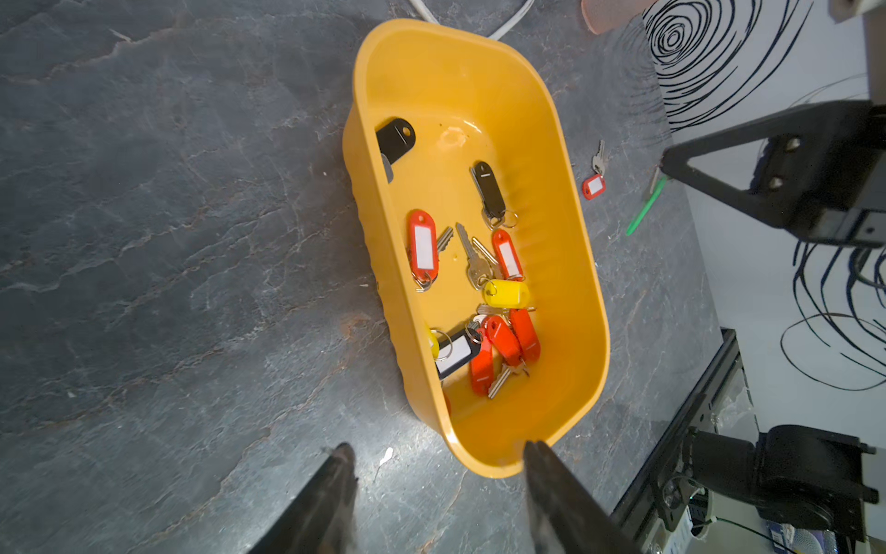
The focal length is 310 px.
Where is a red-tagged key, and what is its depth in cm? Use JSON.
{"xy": [503, 245], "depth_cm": 27.5}
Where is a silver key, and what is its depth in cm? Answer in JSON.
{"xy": [478, 266], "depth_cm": 25.6}
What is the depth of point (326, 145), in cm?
20.2
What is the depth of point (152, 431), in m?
0.14
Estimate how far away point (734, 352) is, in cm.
58.3
